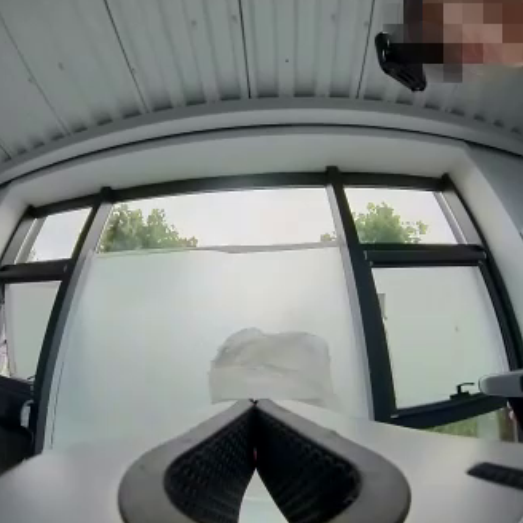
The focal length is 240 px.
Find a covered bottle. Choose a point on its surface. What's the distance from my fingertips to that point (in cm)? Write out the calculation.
Where the fingertips would meet: pixel (264, 393), depth ≈ 11.0 cm
Covered bottle: pixel (271, 362), depth ≈ 44.7 cm
Ahead = object depth - fingertip depth = 44.7 - 11.0 = 33.7 cm
Right of the fingertips ≈ 3.7 cm
Down from the fingertips ≈ 10.0 cm
Distance = sqrt(ahead^2 + right^2 + down^2) = sqrt(33.7^2 + 3.7^2 + 10.0^2) = 35.3 cm
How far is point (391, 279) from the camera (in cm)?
115.7
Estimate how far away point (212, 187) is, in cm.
159.6
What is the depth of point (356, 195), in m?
1.51
